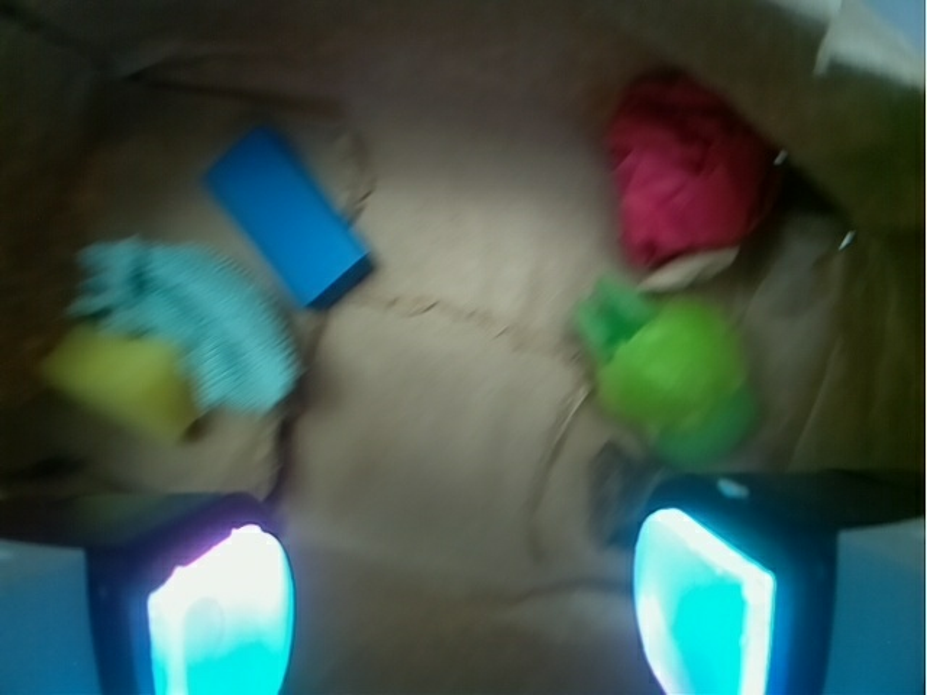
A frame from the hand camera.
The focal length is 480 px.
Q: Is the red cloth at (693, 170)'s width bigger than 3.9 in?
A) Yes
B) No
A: B) No
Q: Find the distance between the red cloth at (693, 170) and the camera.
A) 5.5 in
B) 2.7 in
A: A) 5.5 in
